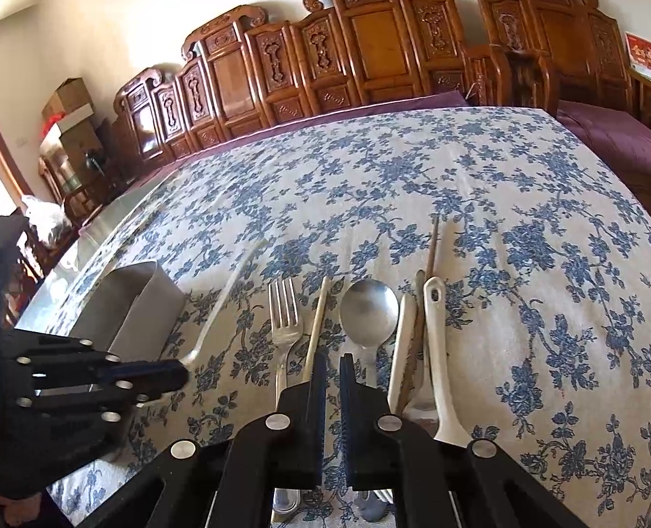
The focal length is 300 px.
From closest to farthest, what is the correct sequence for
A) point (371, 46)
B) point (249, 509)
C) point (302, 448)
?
point (249, 509)
point (302, 448)
point (371, 46)

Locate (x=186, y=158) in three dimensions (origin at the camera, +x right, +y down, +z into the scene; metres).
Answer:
(-0.756, -0.585, 1.460)

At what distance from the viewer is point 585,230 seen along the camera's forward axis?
0.214 meters

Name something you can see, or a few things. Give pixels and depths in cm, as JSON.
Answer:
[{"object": "floral worktop", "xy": [555, 262], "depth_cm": 20.1}, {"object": "fork", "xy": [284, 321], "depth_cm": 24.4}]

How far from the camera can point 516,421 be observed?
0.131 m

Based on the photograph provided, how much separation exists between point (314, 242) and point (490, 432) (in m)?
0.238

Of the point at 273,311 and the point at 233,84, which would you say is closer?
the point at 273,311

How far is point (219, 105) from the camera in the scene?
4.364ft

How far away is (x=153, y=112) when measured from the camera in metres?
1.447

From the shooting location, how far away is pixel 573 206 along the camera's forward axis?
0.242m

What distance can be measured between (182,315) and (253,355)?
116 mm

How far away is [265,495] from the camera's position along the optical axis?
0.050 m

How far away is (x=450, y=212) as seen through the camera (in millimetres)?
286

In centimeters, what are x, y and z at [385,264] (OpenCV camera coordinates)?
(5.2, 0.1, 25.8)

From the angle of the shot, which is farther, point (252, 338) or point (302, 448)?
point (252, 338)

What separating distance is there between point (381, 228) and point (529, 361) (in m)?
0.189

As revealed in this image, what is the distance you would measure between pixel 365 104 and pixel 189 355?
1.221 meters

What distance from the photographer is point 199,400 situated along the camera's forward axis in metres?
0.208
